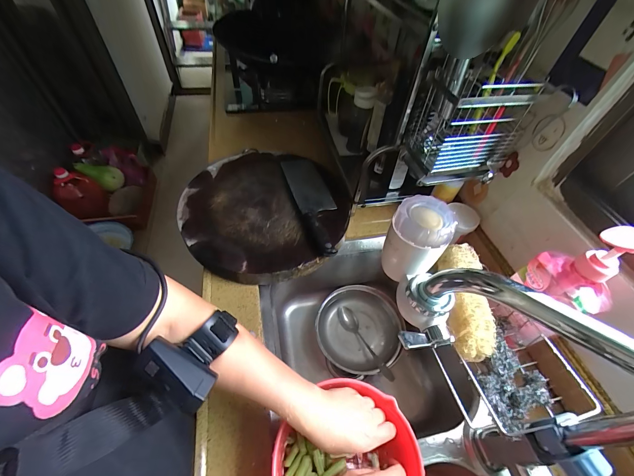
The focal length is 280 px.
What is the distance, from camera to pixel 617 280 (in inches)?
13.82

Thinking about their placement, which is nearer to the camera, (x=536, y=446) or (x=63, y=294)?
(x=63, y=294)

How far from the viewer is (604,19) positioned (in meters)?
0.341

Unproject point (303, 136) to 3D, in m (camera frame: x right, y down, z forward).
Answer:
(-0.043, -0.320, 0.883)

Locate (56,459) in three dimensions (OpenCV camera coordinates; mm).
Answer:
(-164, 139, 176)

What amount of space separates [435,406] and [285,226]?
0.463 metres

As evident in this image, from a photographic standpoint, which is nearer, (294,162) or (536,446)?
(536,446)

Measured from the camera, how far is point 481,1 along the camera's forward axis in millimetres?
375

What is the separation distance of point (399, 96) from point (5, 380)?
2.063ft

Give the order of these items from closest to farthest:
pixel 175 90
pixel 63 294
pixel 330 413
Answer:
pixel 63 294
pixel 330 413
pixel 175 90

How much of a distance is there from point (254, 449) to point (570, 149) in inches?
24.33

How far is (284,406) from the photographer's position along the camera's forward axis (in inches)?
11.88

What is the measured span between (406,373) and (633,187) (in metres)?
0.585

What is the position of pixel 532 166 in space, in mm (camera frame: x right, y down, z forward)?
(353, -117, 459)

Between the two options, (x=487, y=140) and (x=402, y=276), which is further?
(x=487, y=140)

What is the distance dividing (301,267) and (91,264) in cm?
33.8

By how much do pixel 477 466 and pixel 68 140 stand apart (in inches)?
73.43

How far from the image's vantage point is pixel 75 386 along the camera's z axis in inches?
7.37

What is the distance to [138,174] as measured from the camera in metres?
1.516

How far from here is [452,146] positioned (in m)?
0.440

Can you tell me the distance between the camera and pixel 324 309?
0.676 m

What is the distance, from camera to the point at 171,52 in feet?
6.581

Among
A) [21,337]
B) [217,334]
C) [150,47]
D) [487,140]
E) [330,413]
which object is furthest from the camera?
[150,47]
